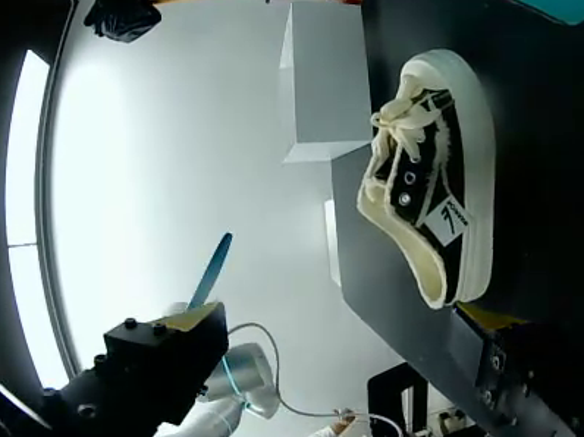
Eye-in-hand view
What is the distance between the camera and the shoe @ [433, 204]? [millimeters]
239 millimeters.

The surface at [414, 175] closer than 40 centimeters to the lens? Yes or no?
Yes.

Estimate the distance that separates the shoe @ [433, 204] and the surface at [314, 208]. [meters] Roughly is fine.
1.45 meters.

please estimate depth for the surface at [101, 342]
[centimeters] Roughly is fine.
159 centimeters.

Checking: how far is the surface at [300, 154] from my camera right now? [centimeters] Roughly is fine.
68 centimeters.

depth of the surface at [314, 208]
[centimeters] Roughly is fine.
169 centimeters.

